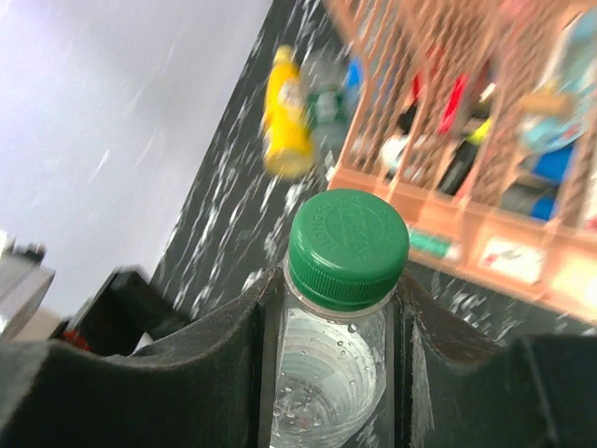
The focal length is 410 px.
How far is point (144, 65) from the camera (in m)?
0.67
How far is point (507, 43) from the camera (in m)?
0.39
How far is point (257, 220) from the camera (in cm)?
65.3
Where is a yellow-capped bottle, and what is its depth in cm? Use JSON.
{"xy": [288, 159], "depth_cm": 56.6}
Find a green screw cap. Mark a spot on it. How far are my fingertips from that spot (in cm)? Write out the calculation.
Where the fingertips would meet: pixel (336, 274), depth ≈ 14.9 cm
Green screw cap: pixel (349, 232), depth ≈ 10.9 cm
Ahead = object depth - fingertip depth = 10.9 - 14.9 = -4.0 cm
Right of the fingertips ≈ 0.6 cm
Down from the fingertips ≈ -1.6 cm
Straight-line distance = sqrt(ahead^2 + right^2 + down^2) = sqrt((-4.0)^2 + 0.6^2 + (-1.6)^2) = 4.3 cm
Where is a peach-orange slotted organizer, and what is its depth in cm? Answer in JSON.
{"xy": [585, 261], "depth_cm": 38.7}
